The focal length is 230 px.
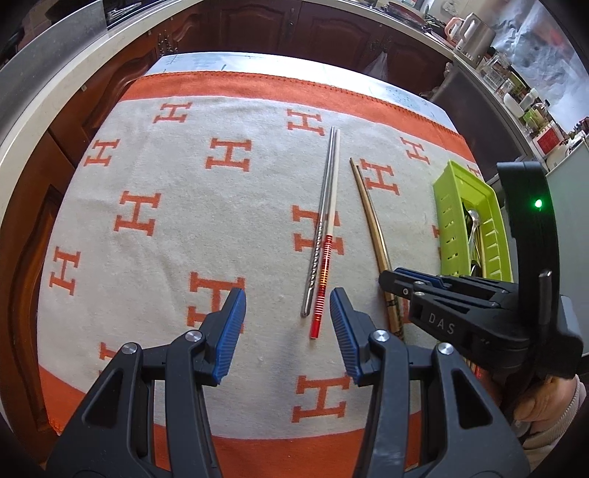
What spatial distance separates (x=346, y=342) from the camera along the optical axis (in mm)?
79

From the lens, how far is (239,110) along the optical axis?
255mm

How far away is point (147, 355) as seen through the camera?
0.067 metres

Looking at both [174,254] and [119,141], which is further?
[119,141]

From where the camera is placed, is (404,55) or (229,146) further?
(404,55)

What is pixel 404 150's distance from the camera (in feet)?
0.930

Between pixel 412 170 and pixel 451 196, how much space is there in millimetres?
70

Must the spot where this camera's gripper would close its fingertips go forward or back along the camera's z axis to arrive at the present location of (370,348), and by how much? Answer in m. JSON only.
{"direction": "back", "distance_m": 0.059}

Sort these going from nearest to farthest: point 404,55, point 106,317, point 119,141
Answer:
point 106,317
point 119,141
point 404,55

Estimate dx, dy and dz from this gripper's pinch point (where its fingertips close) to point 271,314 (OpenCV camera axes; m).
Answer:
(-0.013, 0.032, 0.041)

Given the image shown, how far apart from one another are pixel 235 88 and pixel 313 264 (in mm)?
267

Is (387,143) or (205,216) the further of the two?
(387,143)

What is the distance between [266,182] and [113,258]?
167 millimetres

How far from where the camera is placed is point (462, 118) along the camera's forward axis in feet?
2.155

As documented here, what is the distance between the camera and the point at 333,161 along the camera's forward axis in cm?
24.4

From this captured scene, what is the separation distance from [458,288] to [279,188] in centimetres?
18.8

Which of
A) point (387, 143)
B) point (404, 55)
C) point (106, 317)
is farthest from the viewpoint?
point (404, 55)

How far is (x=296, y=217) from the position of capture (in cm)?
20.9

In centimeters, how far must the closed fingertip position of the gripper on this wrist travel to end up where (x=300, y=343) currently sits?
6.7

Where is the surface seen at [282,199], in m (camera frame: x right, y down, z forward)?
(-0.005, -0.029, 0.214)

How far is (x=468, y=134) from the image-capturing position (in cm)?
63.7

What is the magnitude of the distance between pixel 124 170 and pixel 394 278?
291 mm

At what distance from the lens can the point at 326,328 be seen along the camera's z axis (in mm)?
174

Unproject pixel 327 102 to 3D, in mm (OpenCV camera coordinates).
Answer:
(58, -191, 294)

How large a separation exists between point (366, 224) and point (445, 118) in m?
0.427

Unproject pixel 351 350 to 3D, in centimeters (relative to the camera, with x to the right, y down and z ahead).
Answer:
(2.3, 4.4, 7.2)

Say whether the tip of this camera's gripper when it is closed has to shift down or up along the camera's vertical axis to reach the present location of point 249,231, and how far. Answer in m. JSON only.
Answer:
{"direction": "up", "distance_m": 0.034}
